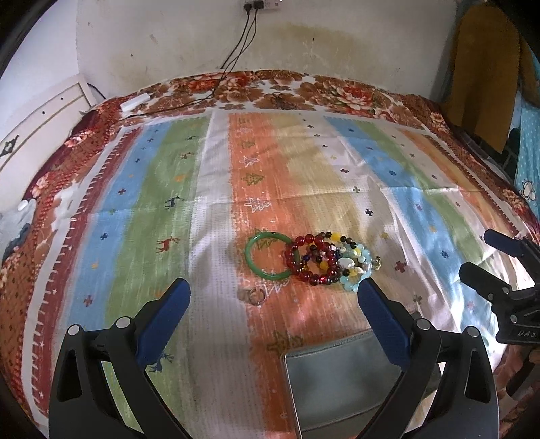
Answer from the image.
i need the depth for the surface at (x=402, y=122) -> 75.0 centimetres
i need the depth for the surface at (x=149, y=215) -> 29.9 centimetres
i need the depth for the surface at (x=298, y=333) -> 20.7 centimetres
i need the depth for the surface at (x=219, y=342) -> 19.1 centimetres
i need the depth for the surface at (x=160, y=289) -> 22.3 centimetres
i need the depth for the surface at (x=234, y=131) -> 50.2 centimetres
